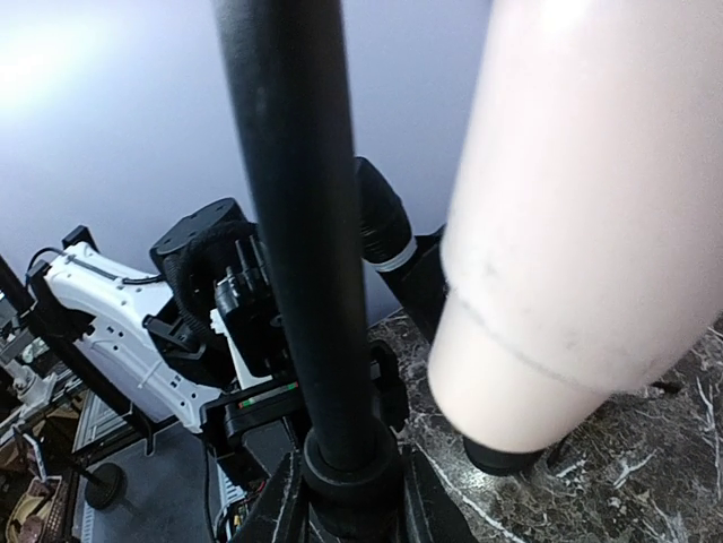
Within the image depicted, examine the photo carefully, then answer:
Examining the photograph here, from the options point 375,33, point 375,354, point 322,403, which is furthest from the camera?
point 375,33

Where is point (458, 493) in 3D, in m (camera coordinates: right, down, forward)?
(0.130, 0.268, 0.405)

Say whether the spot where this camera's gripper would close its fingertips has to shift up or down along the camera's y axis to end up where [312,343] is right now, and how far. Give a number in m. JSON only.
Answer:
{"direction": "up", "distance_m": 0.042}

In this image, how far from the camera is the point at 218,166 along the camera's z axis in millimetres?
559

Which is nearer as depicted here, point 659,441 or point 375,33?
point 659,441

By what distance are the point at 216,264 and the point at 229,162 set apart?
16.41 inches

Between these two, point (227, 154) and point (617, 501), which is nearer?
point (617, 501)

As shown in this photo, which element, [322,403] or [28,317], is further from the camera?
[28,317]

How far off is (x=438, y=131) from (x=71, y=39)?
0.629 metres

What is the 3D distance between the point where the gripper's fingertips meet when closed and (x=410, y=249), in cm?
17.8

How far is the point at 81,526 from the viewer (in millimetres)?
528

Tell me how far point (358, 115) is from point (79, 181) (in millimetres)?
460

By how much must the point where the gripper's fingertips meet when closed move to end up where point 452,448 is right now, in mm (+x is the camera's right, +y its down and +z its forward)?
(132, 178, 366)

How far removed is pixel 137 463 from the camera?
63.0cm

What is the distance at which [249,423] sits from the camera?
15.5cm

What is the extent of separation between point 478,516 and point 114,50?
2.556 feet

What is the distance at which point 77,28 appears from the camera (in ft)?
1.267

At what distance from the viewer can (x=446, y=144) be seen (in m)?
0.668

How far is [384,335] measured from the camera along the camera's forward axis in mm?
682

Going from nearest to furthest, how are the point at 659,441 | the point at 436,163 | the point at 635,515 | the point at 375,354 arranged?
the point at 375,354
the point at 635,515
the point at 659,441
the point at 436,163

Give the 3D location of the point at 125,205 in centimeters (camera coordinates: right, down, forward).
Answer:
(-35.2, -10.5, 53.0)

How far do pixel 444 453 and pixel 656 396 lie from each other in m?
0.294

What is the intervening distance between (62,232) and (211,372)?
0.459 m

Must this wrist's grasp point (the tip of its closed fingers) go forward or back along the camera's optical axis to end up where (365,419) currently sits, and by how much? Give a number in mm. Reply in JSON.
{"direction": "back", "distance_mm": 26}

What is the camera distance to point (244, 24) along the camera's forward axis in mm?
30

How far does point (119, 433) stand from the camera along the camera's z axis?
71.9 cm

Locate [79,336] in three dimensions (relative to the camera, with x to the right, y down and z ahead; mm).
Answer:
(-328, 77, 384)
